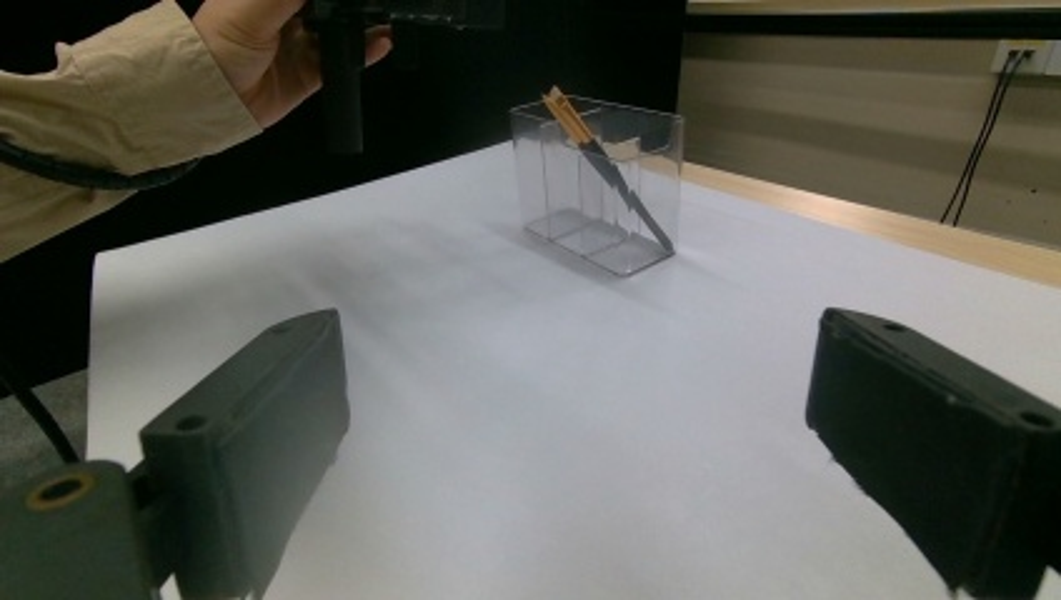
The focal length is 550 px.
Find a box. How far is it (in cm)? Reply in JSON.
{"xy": [596, 188], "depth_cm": 36.6}
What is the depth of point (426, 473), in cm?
24.9
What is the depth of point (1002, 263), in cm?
38.8
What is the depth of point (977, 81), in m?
1.153
